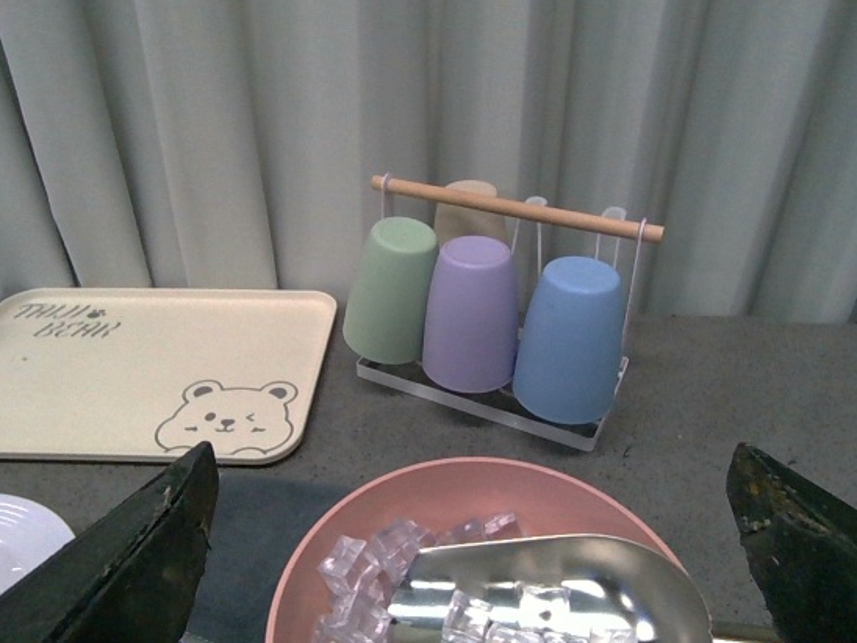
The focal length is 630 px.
**How far must I push the gripper forward so the fingertips line up with the pink bowl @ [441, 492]? Measure in centimeters. Tell me briefly.**
Approximately 18.8 centimeters.

**End effector frame, image vertical: up or down toward the pink bowl? Answer in a sentence.**
It's down.

